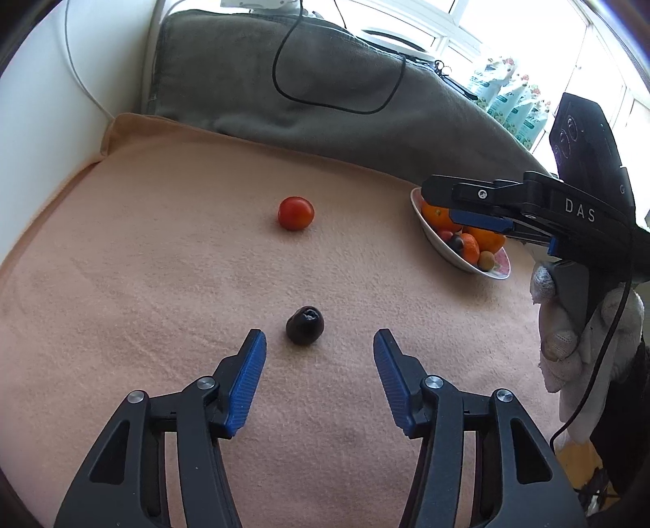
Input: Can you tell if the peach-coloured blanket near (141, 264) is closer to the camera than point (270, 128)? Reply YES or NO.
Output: YES
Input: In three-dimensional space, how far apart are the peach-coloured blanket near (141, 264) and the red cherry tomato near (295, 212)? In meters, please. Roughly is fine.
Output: 0.13 metres
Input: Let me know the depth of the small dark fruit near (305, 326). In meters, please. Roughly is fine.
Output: 0.14 metres
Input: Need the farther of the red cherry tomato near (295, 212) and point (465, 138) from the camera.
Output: point (465, 138)
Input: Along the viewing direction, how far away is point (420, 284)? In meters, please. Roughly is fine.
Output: 0.23 metres
